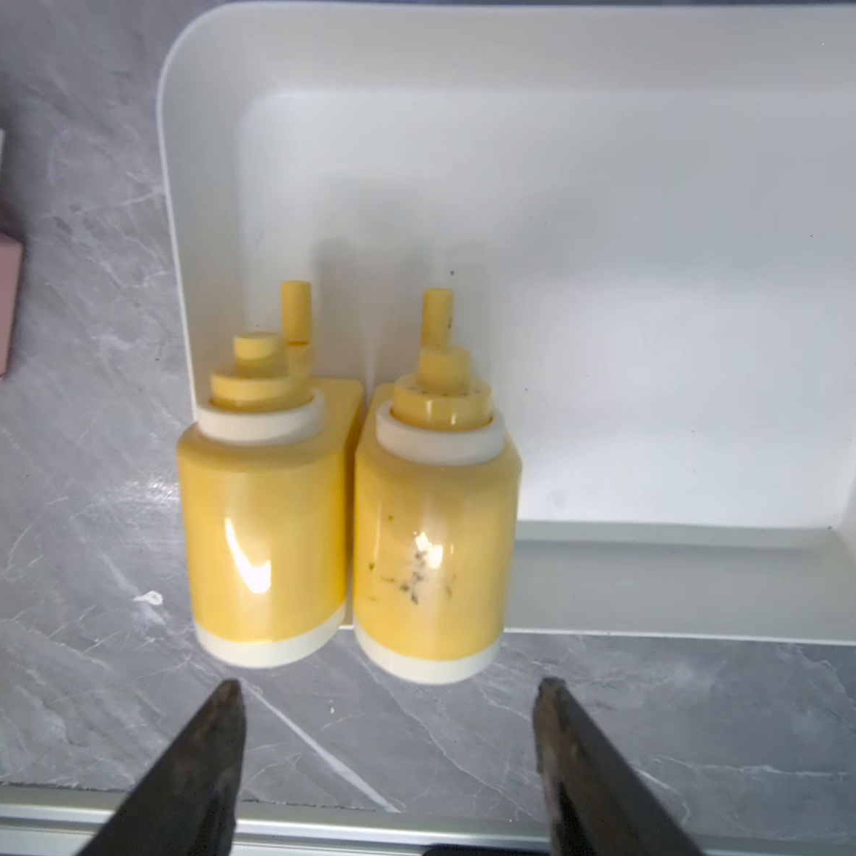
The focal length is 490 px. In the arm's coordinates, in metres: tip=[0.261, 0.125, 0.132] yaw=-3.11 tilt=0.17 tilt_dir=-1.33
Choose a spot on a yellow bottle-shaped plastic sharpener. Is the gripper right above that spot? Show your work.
Yellow bottle-shaped plastic sharpener: at (437, 453)
Spot straight below the gripper: (398, 596)
Error right in the picture ≈ 0.009 m
Error up in the picture ≈ 0.035 m
Picture right, in the arm's axes = (cos(yaw), sin(yaw)) = (cos(-3.11), sin(-3.11)) = (-1.000, -0.032)
Picture up, in the arm's axes = (-sin(yaw), cos(yaw)) = (0.032, -1.000)
Move = error right · picture right + error up · picture up = 0.009 · (-1.000, -0.032) + 0.035 · (0.032, -1.000) = (-0.008, -0.035) m
New position = tip + move = (0.261, 0.125) + (-0.008, -0.035) = (0.253, 0.090) m
Length of the move = √((-0.008)² + (-0.035)²) = 0.036 m
Lined up (within 0.02 m)? 0.036 ≥ 0.02, so no
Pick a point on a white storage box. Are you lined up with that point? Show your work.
White storage box: at (752, 223)
Spot straight below the gripper: (398, 596)
Error right in the picture ≈ 0.125 m
Error up in the picture ≈ 0.091 m
Picture right, in the arm's axes = (cos(yaw), sin(yaw)) = (cos(-3.11), sin(-3.11)) = (-1.000, -0.032)
Picture up, in the arm's axes = (-sin(yaw), cos(yaw)) = (0.032, -1.000)
Move = error right · picture right + error up · picture up = 0.125 · (-1.000, -0.032) + 0.091 · (0.032, -1.000) = (-0.122, -0.095) m
New position = tip + move = (0.261, 0.125) + (-0.122, -0.095) = (0.139, 0.030) m
Length of the move = √((-0.122)² + (-0.095)²) = 0.155 m
Lined up (within 0.02 m)? 0.155 ≥ 0.02, so no
